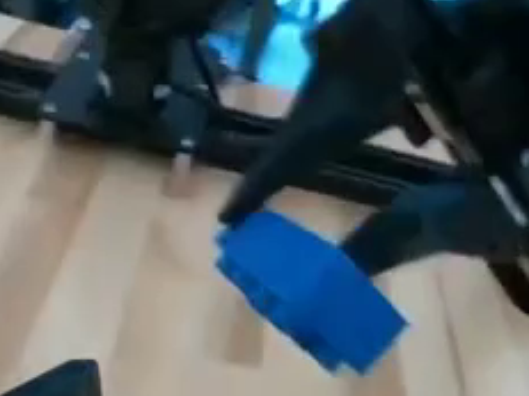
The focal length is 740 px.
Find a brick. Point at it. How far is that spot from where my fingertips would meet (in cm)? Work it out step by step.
Where the fingertips would meet: pixel (355, 395), depth ≈ 11.0 cm
Brick: pixel (312, 294), depth ≈ 18.9 cm
Ahead = object depth - fingertip depth = 18.9 - 11.0 = 7.9 cm
Right of the fingertips ≈ -0.4 cm
Down from the fingertips ≈ -1.2 cm
Straight-line distance = √(ahead² + right² + down²) = √(7.9² + (-0.4)² + (-1.2)²) = 8.0 cm
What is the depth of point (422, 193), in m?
0.255
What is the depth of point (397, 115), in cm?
24.2
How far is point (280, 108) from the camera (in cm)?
70.5
